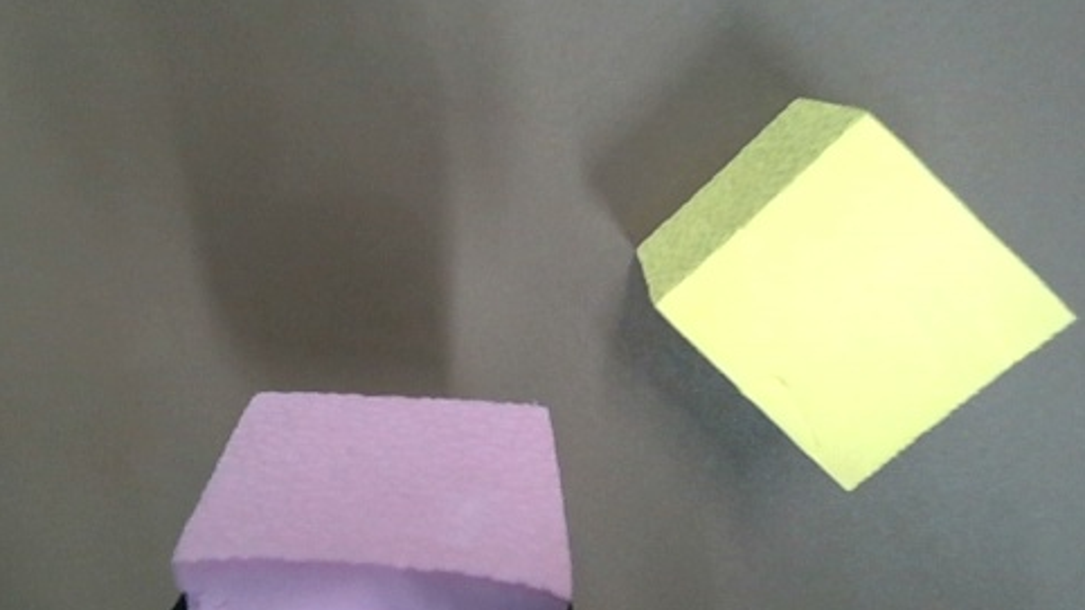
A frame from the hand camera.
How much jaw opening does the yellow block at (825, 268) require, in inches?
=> approximately 3.1 in
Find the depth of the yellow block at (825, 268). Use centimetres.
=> approximately 18.8 cm
